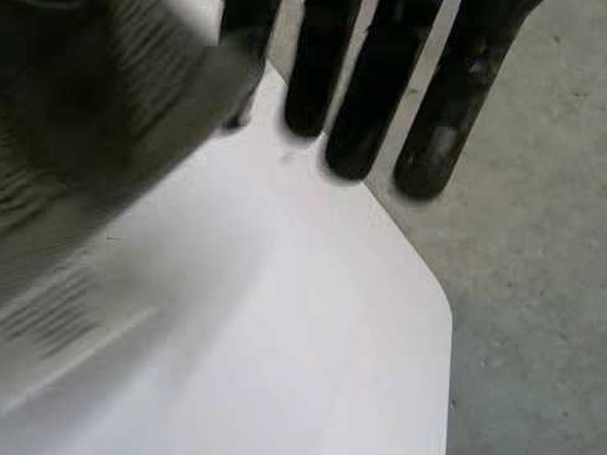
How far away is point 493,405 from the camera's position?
2.228 ft

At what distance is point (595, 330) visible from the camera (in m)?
0.600

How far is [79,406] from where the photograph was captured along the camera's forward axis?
19.5 cm

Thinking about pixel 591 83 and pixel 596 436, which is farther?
pixel 596 436

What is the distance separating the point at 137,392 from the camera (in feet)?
0.718

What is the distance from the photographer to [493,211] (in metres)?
0.579

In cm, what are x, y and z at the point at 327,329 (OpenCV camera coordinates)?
(1.7, 7.4, 37.1)

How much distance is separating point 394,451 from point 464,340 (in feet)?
1.056

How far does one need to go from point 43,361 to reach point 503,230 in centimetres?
51.7

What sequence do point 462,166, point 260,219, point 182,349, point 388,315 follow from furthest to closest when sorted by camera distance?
point 462,166
point 388,315
point 260,219
point 182,349

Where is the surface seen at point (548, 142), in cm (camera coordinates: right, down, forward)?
(25.6, -9.0, 53.4)

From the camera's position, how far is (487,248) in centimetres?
59.9

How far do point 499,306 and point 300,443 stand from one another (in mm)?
414

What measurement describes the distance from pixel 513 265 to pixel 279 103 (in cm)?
33.0

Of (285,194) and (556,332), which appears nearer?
(285,194)

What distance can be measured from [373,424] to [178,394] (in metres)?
0.173

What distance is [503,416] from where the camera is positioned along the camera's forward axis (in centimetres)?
68.1

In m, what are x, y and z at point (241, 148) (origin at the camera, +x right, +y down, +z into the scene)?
(-0.053, -0.067, 0.413)

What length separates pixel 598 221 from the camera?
55.1 cm

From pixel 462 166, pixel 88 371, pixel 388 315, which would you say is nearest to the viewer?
pixel 88 371

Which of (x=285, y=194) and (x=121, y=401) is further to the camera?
(x=285, y=194)

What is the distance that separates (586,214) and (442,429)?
283 mm

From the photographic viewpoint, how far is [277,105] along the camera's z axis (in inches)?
20.91
